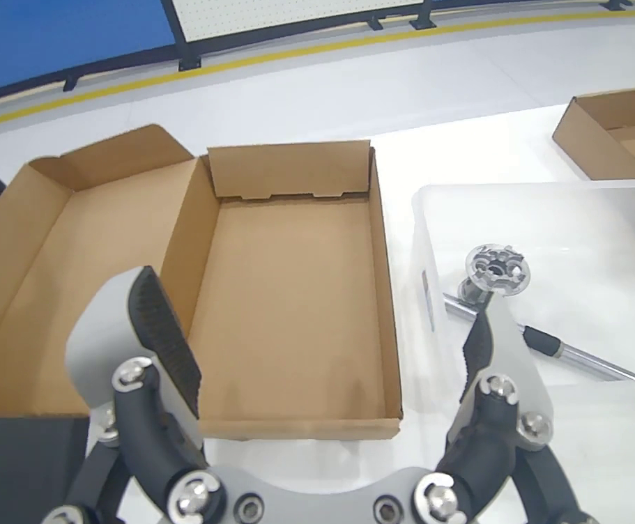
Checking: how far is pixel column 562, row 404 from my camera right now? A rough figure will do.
29 cm from the camera.
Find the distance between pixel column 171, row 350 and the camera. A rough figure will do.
Its depth is about 10 cm.
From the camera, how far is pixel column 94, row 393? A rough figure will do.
It's roughly 8 cm from the lens.
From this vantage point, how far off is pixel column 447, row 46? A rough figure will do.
The depth is 177 cm.
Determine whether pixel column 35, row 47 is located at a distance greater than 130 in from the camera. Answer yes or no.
No
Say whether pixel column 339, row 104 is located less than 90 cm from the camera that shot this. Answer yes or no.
No
